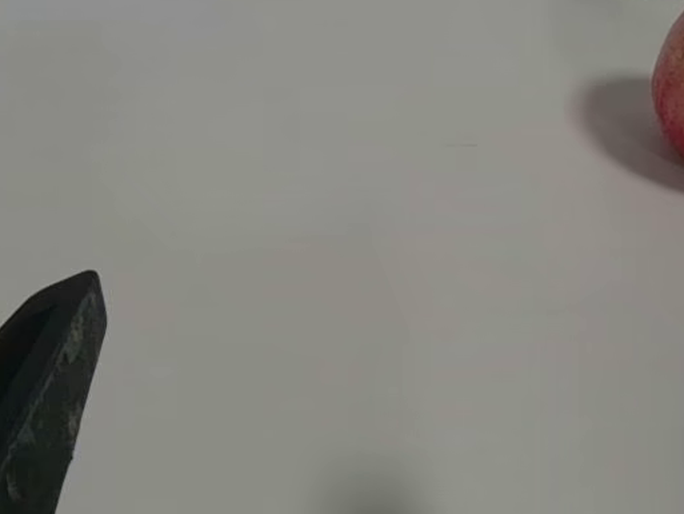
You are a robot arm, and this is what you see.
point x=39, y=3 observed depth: 373mm
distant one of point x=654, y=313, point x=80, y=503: point x=654, y=313
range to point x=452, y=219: 278mm
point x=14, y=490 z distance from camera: 85mm
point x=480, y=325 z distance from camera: 242mm
